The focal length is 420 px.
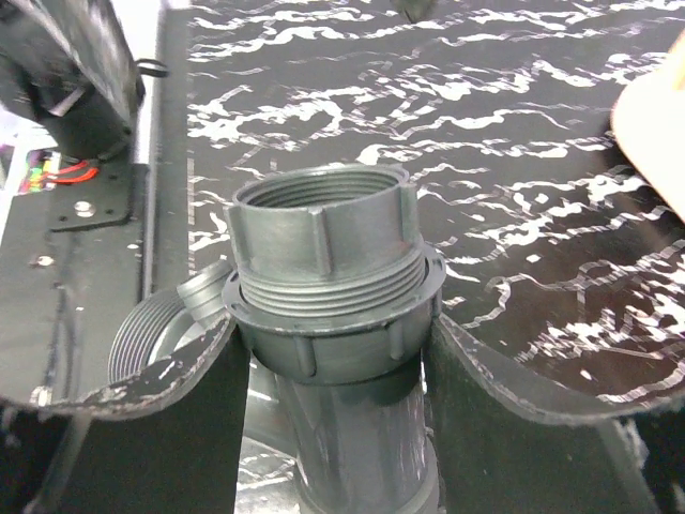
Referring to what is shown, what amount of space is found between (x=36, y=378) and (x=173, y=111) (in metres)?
0.291

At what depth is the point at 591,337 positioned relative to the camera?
327 mm

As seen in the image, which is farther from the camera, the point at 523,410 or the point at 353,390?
the point at 353,390

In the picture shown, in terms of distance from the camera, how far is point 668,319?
0.335 meters

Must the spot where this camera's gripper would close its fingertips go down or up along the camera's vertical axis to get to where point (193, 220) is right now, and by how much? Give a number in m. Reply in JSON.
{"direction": "up", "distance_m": 0.057}

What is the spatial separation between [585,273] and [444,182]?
148mm

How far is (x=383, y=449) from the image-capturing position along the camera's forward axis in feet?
0.431

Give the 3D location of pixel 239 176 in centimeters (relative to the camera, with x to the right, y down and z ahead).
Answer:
(-10.4, -8.2, 40.5)

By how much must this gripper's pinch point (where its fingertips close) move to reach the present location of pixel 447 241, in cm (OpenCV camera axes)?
(9.1, -3.7, 22.0)

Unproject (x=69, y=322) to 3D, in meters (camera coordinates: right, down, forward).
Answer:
(-0.218, 0.048, 0.326)

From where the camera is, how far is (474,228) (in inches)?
14.83

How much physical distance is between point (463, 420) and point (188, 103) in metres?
0.459

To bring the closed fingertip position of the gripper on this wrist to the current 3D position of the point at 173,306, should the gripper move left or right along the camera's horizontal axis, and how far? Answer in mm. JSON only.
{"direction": "left", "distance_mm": 68}

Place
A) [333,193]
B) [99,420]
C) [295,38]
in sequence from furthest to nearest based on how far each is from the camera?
[295,38], [333,193], [99,420]

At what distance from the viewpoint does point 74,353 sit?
0.315m

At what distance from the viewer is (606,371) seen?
314 mm

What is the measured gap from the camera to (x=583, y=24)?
53.4 centimetres

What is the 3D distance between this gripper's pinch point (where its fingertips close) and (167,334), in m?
0.070

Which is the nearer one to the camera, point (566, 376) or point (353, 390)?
point (353, 390)

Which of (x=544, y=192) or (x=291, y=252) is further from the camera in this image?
(x=544, y=192)

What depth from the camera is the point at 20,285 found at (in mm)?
340

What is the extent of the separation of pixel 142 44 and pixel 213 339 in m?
0.531

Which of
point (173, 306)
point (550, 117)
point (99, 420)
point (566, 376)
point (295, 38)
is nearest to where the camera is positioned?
point (99, 420)

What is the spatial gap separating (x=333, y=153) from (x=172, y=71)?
23.1 centimetres

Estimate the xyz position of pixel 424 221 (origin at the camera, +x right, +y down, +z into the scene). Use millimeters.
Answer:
(70, -37, 380)

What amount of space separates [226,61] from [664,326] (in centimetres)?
51.4

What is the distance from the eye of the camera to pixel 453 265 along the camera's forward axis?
0.358 metres
